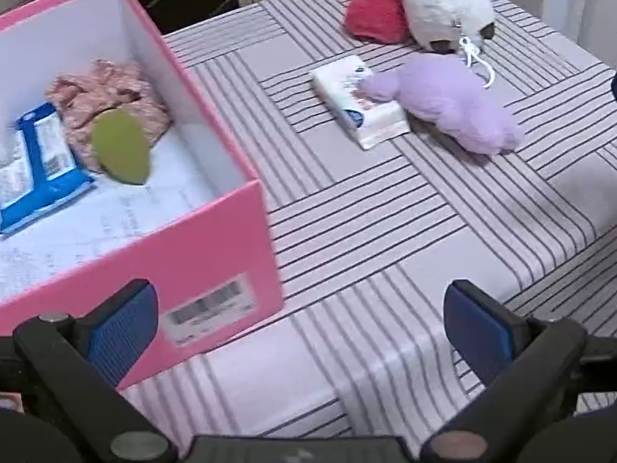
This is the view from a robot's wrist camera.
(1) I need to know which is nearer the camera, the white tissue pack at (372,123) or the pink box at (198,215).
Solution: The pink box.
